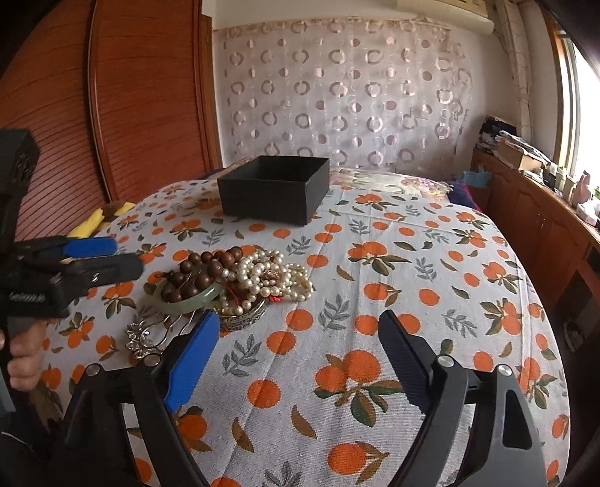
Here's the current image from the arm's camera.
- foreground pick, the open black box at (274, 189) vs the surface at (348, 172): open black box at (274, 189)
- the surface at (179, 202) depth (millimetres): 378
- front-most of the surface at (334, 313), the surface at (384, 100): surface at (334, 313)
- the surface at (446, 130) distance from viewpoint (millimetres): 1491
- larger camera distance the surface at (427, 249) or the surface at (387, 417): surface at (427, 249)
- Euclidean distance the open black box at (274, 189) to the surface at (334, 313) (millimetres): 162
